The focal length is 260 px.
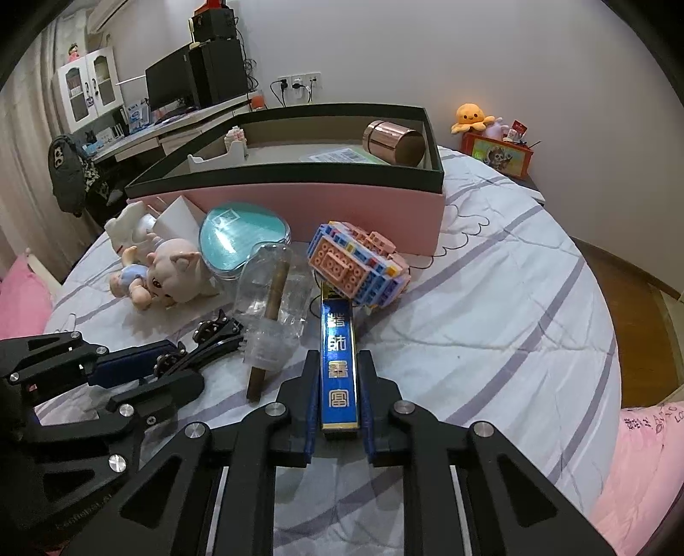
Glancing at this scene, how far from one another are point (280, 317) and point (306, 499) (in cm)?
8.3

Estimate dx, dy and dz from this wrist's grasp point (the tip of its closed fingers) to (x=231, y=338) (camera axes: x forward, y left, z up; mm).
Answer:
(1, 56, 13)

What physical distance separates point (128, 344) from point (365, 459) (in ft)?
0.523

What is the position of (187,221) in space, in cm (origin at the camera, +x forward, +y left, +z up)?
(16.5, 10.9, 5.3)

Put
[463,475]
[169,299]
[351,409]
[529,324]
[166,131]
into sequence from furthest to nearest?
[166,131], [169,299], [529,324], [351,409], [463,475]

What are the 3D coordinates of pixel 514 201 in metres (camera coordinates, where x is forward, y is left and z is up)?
(0.209, -0.177, 0.092)

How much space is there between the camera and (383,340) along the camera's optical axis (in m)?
0.129

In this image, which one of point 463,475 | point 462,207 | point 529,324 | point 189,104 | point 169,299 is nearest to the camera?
point 463,475

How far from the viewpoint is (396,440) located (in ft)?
0.228

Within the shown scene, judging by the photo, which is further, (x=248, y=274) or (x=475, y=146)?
(x=475, y=146)

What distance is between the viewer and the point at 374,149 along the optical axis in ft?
0.794

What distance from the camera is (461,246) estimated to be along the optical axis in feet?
0.556

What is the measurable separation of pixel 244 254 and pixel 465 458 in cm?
13.6

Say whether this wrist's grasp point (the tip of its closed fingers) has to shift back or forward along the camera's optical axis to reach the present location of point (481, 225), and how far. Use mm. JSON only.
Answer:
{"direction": "forward", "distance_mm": 55}

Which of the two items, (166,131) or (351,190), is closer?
(351,190)

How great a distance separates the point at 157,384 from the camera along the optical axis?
3.81 inches

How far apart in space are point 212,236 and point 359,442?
0.452 ft

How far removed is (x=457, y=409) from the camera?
0.331 ft

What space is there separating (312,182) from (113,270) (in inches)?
8.25

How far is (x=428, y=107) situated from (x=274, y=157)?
3.779 feet

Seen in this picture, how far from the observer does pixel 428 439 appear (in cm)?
6.4

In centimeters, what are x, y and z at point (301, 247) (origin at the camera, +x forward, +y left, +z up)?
(18.0, 2.5, 3.2)

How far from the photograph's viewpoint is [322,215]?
0.163 m

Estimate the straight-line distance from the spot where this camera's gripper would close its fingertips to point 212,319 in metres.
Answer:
0.080

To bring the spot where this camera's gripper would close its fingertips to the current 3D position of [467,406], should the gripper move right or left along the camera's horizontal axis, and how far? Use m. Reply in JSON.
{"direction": "right", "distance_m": 0.057}

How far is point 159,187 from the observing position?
17.2 cm

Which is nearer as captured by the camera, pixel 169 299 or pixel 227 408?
pixel 227 408
